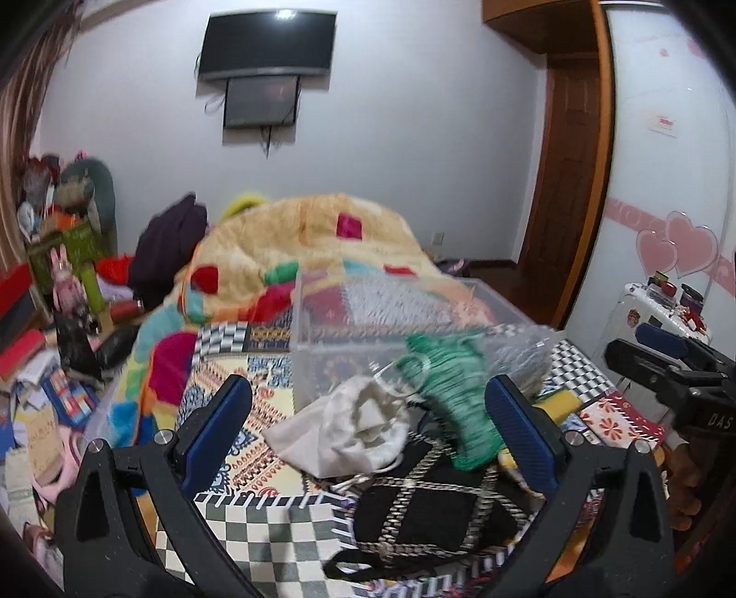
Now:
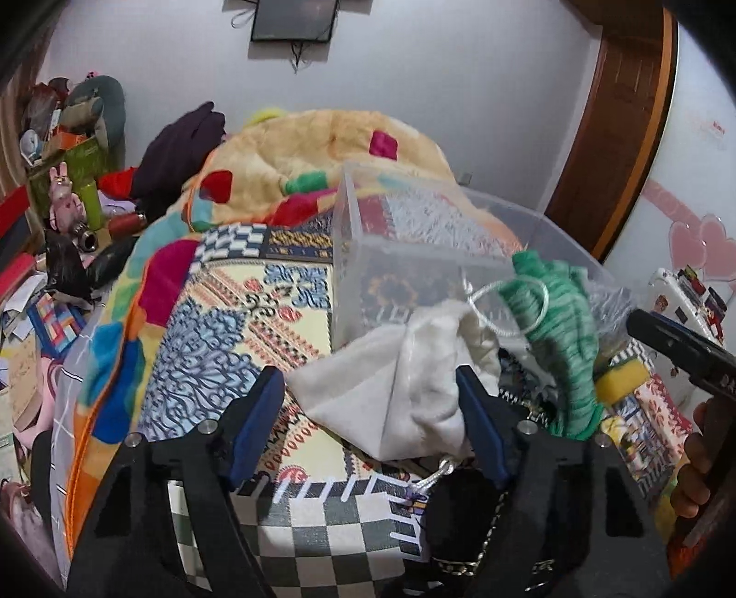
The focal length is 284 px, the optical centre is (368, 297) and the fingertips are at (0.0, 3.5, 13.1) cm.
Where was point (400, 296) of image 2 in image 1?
[347, 372]
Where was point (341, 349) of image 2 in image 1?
[297, 413]
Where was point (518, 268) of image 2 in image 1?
[411, 347]
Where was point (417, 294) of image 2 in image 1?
[362, 369]
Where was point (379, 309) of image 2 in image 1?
[330, 384]
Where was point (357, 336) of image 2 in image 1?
[308, 404]
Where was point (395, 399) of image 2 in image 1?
[321, 437]
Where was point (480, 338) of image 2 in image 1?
[387, 398]
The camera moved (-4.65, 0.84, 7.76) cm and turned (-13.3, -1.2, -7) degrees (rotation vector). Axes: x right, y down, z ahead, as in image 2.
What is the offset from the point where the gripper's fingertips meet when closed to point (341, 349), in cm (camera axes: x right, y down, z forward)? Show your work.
In image 1: (297, 413)
Lens distortion: too large to triangulate
Depth ≈ 13.7 cm
Right of the camera = (x - centre x) · depth / focal length = (341 - 368) · 13.7 / 284 = -1.3 cm
Down from the camera = (y - centre y) · depth / focal length = (349 - 297) · 13.7 / 284 = 2.5 cm
Offset = (right, down, depth) - fingertips = (-1.3, 2.5, 13.7) - (0.0, 3.5, 13.1) = (-1.3, -1.0, 0.6) cm
Would the fingertips close on that exact spot? maybe
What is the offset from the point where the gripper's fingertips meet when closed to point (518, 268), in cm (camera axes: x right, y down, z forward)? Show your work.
In image 1: (411, 347)
Lens distortion: too large to triangulate
Depth ≈ 13.7 cm
Right of the camera ≈ 8.1 cm
Down from the camera ≈ -1.5 cm
Offset = (right, down, depth) - fingertips = (8.1, -1.5, 13.7) - (0.0, 3.5, 13.1) = (8.1, -5.0, 0.6) cm
Would the fingertips close on that exact spot? no
